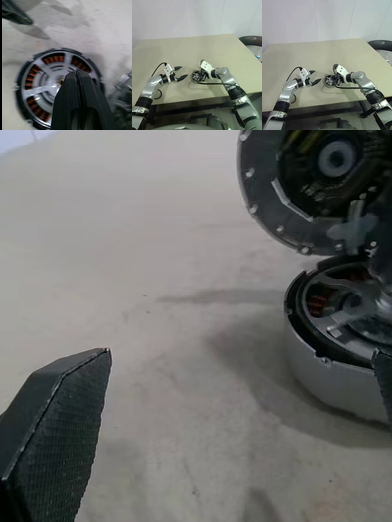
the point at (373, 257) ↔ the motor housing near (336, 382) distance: 5.5 centimetres
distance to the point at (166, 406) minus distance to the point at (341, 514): 4.5 centimetres
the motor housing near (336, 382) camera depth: 14.2 centimetres
